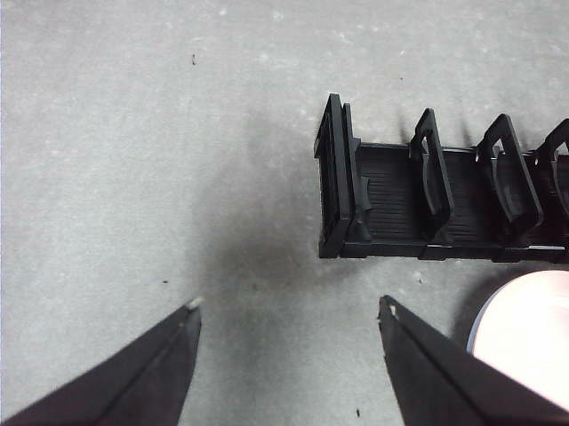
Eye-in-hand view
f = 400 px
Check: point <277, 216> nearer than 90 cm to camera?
yes

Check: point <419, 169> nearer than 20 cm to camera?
no

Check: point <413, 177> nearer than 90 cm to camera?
yes

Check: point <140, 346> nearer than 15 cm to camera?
yes

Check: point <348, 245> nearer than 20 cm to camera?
no

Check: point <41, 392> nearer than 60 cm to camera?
yes

